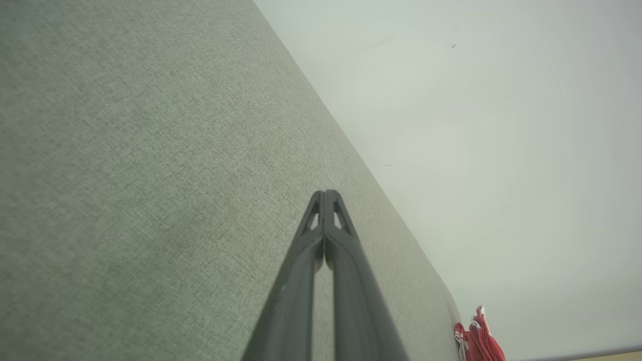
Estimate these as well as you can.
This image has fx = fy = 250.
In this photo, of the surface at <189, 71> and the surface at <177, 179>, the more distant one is the surface at <189, 71>.
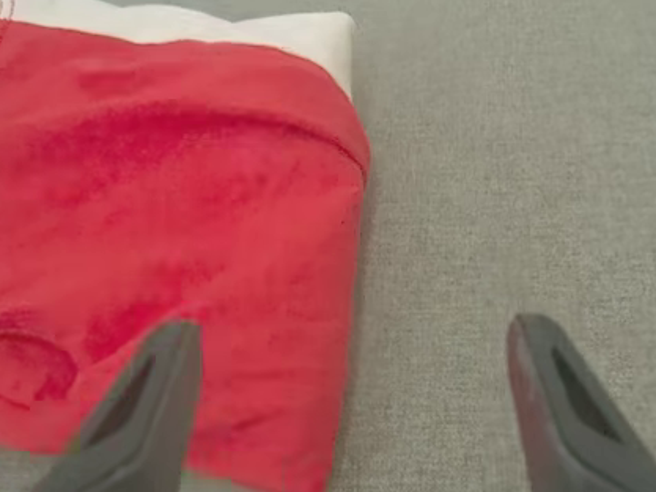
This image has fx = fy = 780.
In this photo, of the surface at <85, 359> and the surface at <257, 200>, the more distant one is the surface at <257, 200>.
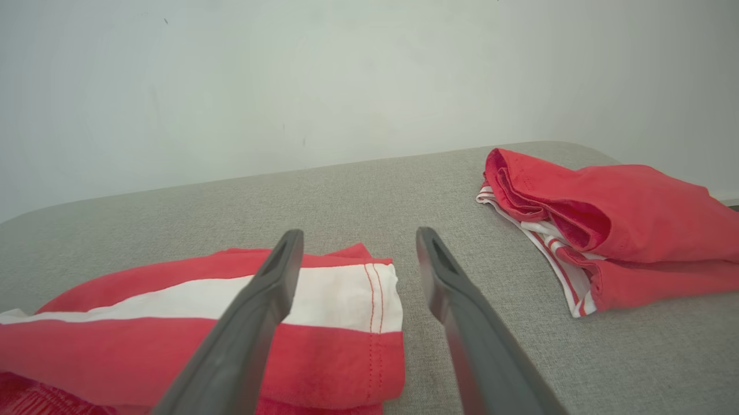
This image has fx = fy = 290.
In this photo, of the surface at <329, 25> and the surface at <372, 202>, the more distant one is the surface at <329, 25>.
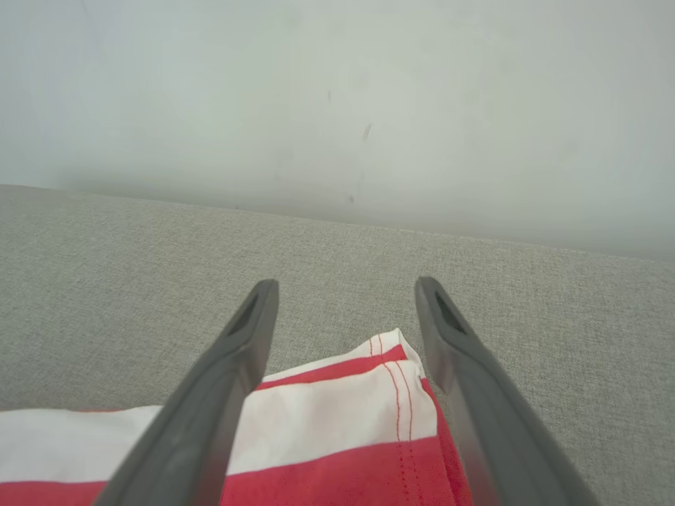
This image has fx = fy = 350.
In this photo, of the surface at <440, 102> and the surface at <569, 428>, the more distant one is the surface at <440, 102>.
